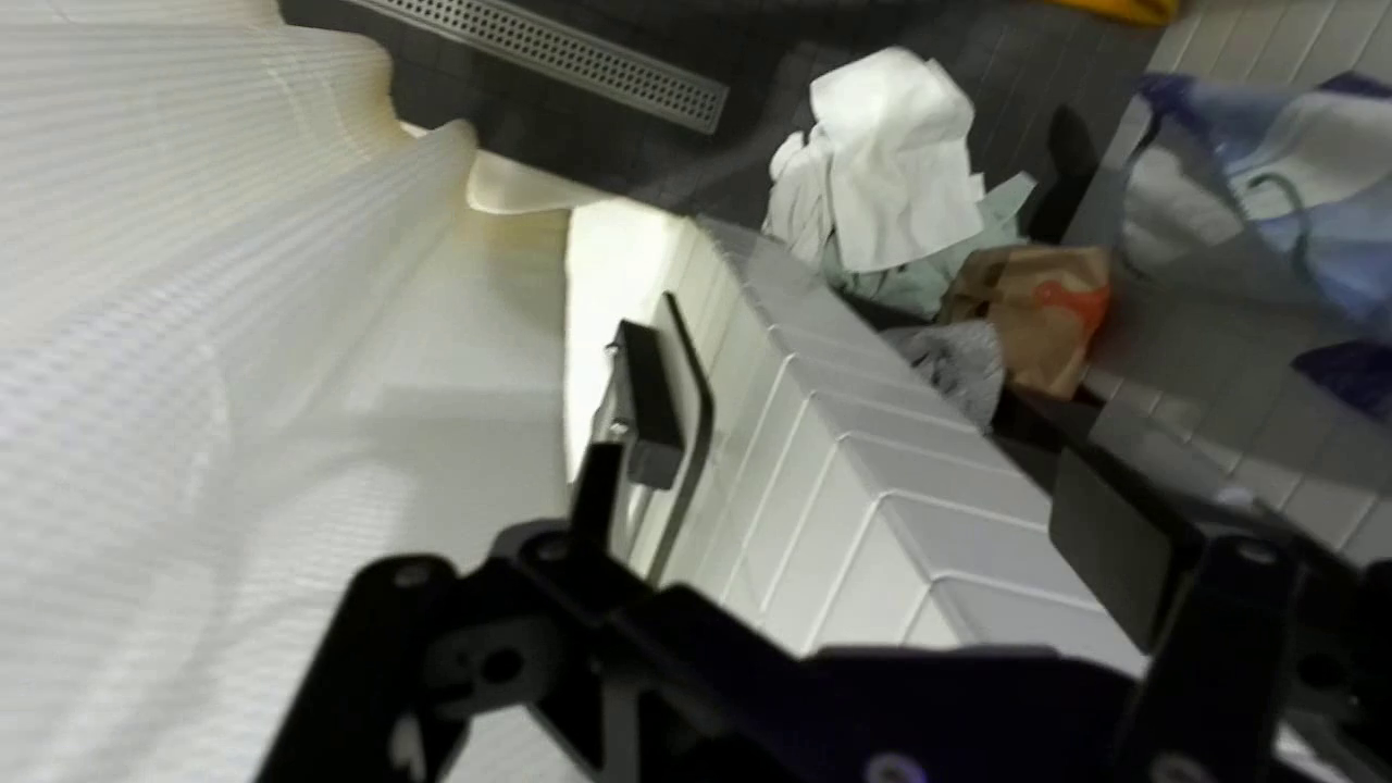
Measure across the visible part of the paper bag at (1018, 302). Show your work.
Physical size ≈ 22.2 cm
Endpoints: (954, 281), (1096, 329)
Size in the image = √((1096 − 954)² + (329 − 281)²) = 150 px
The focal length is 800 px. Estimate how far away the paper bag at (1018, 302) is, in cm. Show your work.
Distance = focal length × physical size ÷ size in the image = 800 × 22.2 ÷ 150 = 118.4 cm
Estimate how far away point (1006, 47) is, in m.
1.233
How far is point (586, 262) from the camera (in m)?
1.268
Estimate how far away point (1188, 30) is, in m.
1.191
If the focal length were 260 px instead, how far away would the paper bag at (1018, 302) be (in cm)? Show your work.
Distance = focal length × physical size ÷ size in the image = 260 × 22.2 ÷ 150 = 38.5 cm
